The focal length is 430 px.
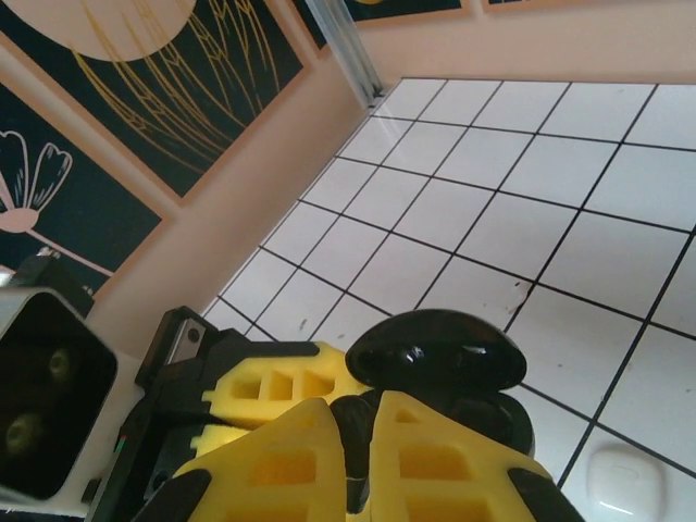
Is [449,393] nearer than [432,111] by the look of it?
Yes

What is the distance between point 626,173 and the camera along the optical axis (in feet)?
1.490

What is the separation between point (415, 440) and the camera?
0.232ft

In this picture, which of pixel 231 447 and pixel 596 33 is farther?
pixel 596 33

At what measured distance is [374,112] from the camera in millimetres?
753

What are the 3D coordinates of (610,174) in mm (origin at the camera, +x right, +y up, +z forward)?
(286, 99, 462)

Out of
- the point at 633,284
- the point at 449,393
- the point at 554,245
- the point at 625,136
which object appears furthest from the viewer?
the point at 625,136

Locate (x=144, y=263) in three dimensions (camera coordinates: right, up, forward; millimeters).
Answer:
(-307, 3, 645)

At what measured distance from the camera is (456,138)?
613 mm

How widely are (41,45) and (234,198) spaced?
0.311 metres

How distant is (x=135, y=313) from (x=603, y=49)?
733 mm

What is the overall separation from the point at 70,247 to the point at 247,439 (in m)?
0.616

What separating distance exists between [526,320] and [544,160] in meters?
0.216

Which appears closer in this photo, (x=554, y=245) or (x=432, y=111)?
(x=554, y=245)

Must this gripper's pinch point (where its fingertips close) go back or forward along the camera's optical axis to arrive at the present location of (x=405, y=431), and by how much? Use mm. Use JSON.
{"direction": "back", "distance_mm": 19}

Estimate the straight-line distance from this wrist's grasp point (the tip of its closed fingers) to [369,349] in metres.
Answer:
0.028

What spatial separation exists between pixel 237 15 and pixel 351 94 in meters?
0.257

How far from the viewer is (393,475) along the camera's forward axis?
0.061 meters

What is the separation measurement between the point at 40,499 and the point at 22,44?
0.572 m

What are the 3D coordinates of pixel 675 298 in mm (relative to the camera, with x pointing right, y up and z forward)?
(281, -28, 364)

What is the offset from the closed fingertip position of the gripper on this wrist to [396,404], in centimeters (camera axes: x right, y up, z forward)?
(0.8, 0.7, -0.8)

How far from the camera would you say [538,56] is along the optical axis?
57.6 cm

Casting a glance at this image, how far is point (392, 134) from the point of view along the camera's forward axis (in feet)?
2.265

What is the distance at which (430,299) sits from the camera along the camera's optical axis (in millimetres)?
479

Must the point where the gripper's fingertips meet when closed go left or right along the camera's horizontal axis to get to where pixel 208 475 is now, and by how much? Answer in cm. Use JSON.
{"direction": "left", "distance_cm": 2.2}

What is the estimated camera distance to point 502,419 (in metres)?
0.105

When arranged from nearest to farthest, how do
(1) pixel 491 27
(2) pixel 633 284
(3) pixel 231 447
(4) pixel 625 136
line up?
1. (3) pixel 231 447
2. (2) pixel 633 284
3. (4) pixel 625 136
4. (1) pixel 491 27
